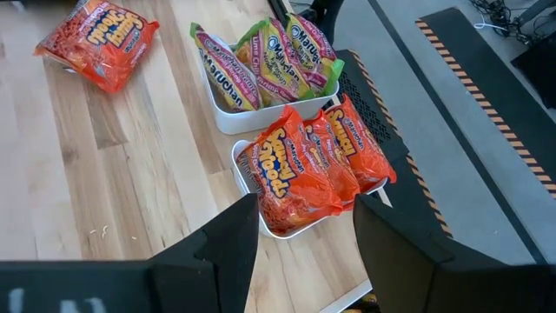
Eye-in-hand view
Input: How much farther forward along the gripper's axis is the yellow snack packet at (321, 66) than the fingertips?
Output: about 34.1 cm
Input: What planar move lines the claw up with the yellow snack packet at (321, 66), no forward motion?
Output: right: 4.9 cm, then up: 3.9 cm
